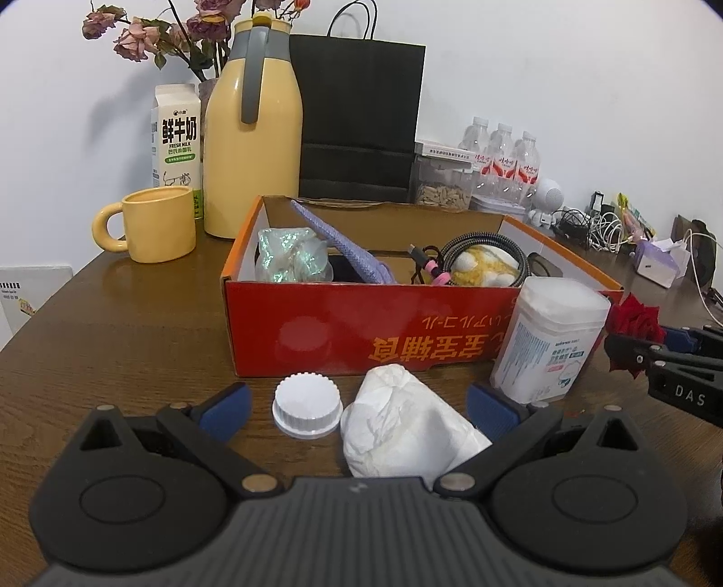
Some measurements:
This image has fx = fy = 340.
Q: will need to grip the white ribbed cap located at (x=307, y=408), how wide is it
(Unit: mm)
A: 39 millimeters
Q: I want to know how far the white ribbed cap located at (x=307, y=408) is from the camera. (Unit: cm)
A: 17.4 centimeters
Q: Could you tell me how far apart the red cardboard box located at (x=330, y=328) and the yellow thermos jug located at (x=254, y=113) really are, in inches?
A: 11.6 inches
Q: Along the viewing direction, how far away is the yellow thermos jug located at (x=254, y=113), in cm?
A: 33.7 centimeters
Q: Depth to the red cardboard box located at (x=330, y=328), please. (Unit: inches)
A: 7.7 inches
